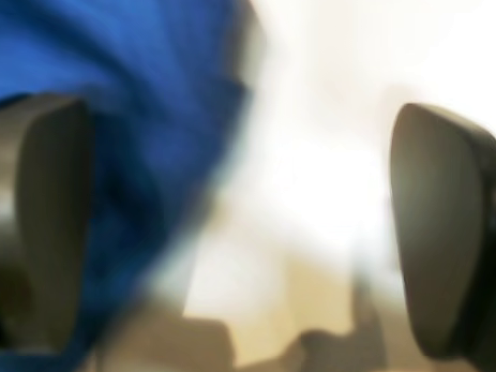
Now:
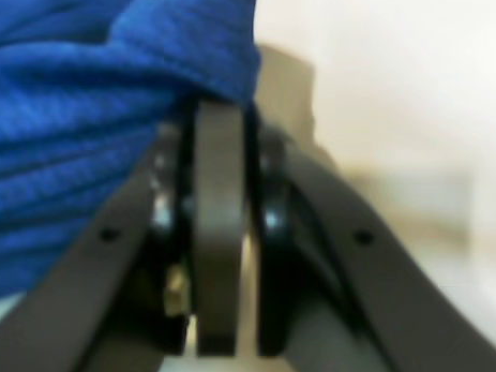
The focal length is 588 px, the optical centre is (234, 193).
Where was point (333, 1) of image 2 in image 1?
out of view
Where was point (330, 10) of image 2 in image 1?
out of view
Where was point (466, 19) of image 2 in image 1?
out of view
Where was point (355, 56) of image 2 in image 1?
out of view
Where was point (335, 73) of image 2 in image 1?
out of view
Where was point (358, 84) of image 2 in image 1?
out of view
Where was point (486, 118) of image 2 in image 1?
out of view
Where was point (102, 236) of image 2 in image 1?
on the gripper
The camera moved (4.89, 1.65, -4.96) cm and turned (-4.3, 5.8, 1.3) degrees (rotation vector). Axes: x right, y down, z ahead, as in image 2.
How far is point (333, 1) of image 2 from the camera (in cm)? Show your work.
In image 1: out of view, so can't triangulate
Depth by eye ≈ 17.7 cm
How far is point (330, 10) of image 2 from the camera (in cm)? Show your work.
In image 1: out of view, so can't triangulate
Depth by eye ≈ 17.7 cm
